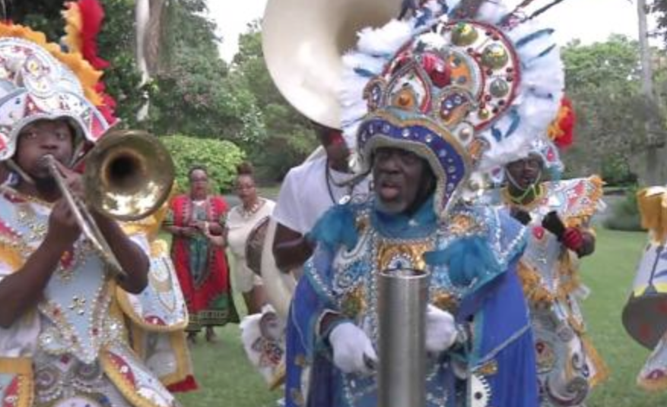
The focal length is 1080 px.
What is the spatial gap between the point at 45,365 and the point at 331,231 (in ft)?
3.58

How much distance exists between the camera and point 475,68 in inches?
139

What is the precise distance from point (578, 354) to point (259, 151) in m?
31.7

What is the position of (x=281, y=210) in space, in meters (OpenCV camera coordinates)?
(-0.25, 0.03, 5.22)

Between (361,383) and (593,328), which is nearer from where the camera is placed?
(361,383)

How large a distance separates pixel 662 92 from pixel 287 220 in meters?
35.7

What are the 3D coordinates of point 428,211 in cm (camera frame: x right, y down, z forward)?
(31, 3, 352)

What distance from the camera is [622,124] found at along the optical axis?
93.3ft

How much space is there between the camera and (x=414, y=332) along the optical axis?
314cm

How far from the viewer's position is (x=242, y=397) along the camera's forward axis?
8.07 metres

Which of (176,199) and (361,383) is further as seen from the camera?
(176,199)

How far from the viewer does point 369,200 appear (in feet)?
12.1

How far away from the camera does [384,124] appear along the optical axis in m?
3.45

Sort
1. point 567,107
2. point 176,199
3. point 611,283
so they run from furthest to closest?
1. point 611,283
2. point 176,199
3. point 567,107

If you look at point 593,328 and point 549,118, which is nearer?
point 549,118

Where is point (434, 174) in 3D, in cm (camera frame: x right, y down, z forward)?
(32, -9, 347)

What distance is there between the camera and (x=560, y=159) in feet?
22.5

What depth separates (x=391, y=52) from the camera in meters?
3.75

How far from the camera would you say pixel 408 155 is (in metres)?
3.44

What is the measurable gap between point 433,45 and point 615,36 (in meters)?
63.6

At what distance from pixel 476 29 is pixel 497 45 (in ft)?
0.31

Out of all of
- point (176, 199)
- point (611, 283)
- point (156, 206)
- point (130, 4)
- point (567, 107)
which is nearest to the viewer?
point (156, 206)

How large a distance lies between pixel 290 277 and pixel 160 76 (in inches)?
908
